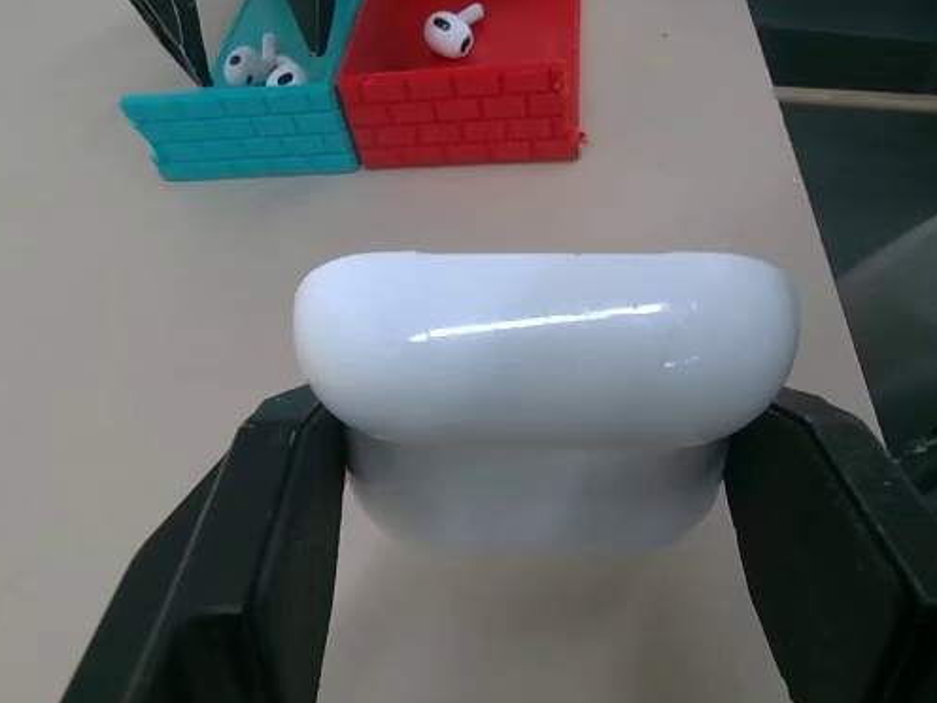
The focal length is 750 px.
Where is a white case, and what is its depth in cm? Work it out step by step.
Pixel: (546, 388)
Opposite edges: (320, 401), (769, 401)
Size in pixels = 769 − 320 = 449 px
Physical size ≈ 4.7 cm
Depth = focal length × physical size ÷ size in pixels = 750 × 4.7 ÷ 449 = 7.9 cm
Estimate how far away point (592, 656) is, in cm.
12.9
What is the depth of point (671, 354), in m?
0.071
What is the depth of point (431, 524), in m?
0.099
